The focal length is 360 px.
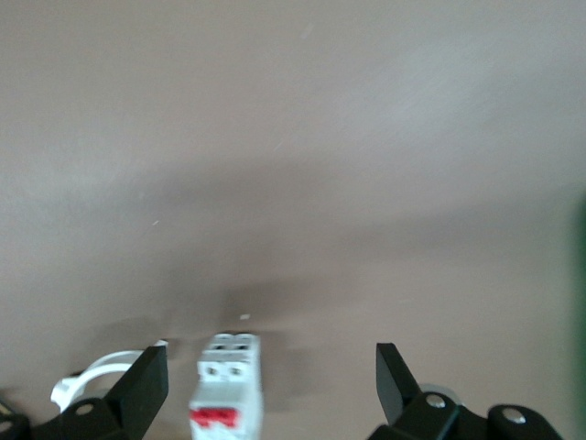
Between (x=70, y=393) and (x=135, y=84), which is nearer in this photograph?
(x=135, y=84)

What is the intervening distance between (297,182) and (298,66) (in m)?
0.08

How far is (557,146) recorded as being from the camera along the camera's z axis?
255mm

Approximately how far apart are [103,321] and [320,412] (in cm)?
20.5

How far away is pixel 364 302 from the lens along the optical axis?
288mm

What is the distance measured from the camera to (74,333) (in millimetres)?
307

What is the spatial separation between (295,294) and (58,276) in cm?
20.1

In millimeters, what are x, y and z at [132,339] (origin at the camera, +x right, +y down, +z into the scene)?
(-141, 102, 305)

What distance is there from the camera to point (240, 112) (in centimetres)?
26.1

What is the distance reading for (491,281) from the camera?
0.28m

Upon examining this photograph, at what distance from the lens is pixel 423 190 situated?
26.6 centimetres

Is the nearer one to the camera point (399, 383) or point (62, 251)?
point (399, 383)

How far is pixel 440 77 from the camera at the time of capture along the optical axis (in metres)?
0.25

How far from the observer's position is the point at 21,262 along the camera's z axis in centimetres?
29.5

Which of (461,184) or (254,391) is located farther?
(254,391)

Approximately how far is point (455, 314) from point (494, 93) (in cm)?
17.1

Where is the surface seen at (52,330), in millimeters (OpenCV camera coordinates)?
(-212, 95, 307)

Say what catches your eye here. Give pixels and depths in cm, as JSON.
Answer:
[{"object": "breaker", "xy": [228, 390], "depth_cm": 25.6}]
